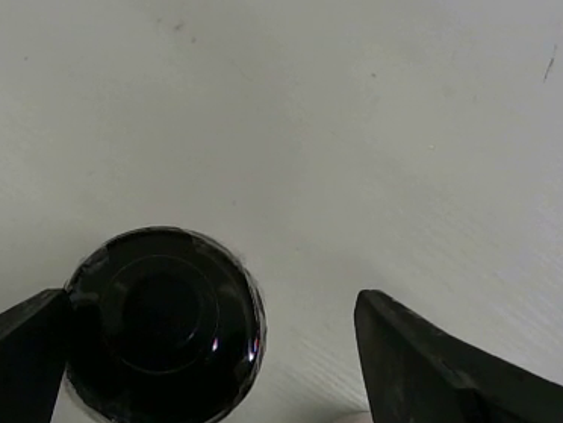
Prompt: Tell me how far into the scene pixel (445,313) sits, measured from the camera. In cm, please. Digits only.
Response: 28.3

Prompt: Need depth of pixel (99,106) from the camera. In cm, please. Digits only.
Response: 28.3

Prompt: Where along the depth axis is pixel (182,134), counting from the camera? In cm, please. Digits only.
Response: 28.6

Prompt: For this image, determine the depth of pixel (295,102). In cm, please. Digits only.
Response: 30.1

Prompt: what depth is pixel (486,226) at
In cm, please. Digits only.
Response: 29.9

Prompt: Of the two, pixel (373,350) and pixel (282,100), which one is farther back?
Response: pixel (282,100)

Prompt: How far is pixel (373,350) to pixel (445,313)? In cm, please. Digits only.
Response: 16.1

Prompt: How far is pixel (99,106) from pixel (282,100)? In cm, please. Digits only.
Response: 9.0

